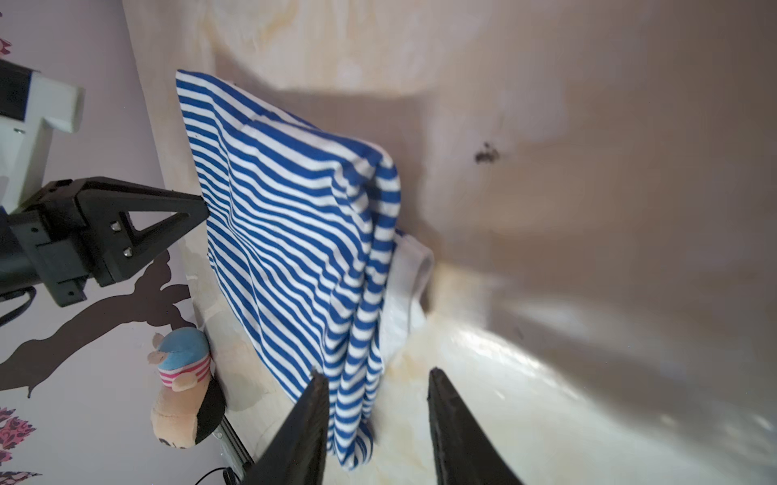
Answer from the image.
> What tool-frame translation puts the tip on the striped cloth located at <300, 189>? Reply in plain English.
To get to the striped cloth located at <300, 189>: 3.6 centimetres left, 4.4 centimetres up and 6.7 centimetres forward.
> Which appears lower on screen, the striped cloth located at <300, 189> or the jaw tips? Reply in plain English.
The jaw tips are lower in the frame.
